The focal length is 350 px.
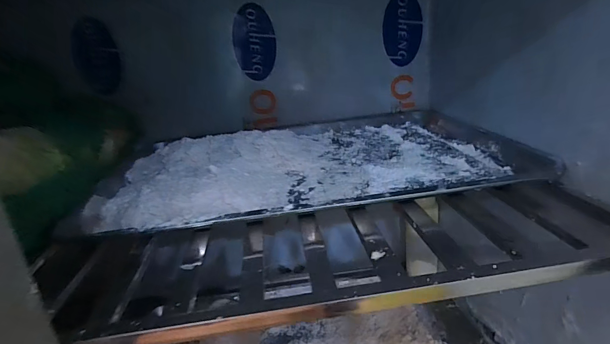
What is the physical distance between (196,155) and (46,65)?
305 millimetres

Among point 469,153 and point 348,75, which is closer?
point 469,153

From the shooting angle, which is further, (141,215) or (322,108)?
(322,108)

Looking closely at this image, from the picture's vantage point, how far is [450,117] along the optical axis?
669 mm

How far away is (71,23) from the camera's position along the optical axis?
60.4cm

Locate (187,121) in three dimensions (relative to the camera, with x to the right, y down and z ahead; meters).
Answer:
(-0.256, -0.110, 0.757)

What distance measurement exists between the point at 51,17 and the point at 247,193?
0.47 m

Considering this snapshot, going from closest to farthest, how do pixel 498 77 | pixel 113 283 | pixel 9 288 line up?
pixel 9 288 < pixel 113 283 < pixel 498 77

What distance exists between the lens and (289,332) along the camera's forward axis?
692 millimetres

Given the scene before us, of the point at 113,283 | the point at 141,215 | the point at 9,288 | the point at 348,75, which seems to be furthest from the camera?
the point at 348,75

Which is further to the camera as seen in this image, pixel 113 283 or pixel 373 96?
pixel 373 96

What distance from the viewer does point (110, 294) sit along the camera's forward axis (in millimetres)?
304

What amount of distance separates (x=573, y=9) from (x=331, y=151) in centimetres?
36.3

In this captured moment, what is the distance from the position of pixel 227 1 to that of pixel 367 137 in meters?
0.38

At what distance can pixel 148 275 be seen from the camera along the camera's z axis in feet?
1.07

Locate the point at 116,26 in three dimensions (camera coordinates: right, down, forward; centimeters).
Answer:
(-34.6, -26.7, 63.6)

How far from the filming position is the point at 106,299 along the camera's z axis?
0.30 meters

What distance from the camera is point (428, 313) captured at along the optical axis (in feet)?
2.20

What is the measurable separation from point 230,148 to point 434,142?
1.122 feet

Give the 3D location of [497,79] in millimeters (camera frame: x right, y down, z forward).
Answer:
(288, -139, 519)

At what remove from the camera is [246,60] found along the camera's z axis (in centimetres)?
66.9

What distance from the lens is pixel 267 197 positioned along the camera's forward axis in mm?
418

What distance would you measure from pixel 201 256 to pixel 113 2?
529 millimetres
